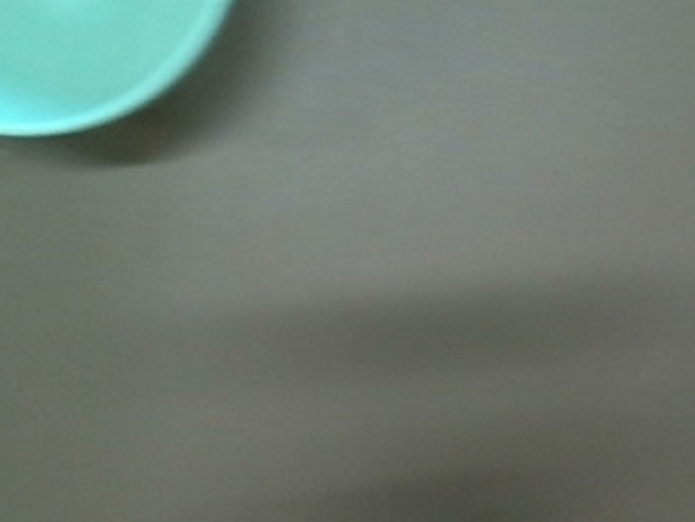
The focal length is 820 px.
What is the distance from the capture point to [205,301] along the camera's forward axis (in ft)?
1.05

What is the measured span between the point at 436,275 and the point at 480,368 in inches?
1.58

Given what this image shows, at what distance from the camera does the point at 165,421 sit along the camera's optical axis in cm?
32.4

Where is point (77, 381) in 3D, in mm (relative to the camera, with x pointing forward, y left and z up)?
(325, 101, -47)

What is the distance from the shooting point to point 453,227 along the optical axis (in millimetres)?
311

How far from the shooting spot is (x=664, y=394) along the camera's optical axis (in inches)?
12.20

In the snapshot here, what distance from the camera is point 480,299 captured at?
31.2 cm

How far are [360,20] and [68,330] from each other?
157mm

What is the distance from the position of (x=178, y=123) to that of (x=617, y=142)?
16.1 centimetres

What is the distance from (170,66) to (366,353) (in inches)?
4.84

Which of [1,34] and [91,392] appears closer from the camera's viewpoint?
[1,34]

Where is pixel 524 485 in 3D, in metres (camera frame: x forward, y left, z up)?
(0.316, -0.071, -0.090)

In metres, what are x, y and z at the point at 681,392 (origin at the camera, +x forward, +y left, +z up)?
(0.309, -0.133, -0.052)

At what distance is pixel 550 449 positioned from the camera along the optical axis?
314 mm

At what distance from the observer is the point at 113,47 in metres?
0.30

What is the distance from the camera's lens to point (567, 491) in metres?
0.32

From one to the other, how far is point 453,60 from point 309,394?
0.14 meters

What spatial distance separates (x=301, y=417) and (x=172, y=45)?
0.14 metres

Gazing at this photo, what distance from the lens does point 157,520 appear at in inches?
12.87

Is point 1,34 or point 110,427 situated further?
point 110,427
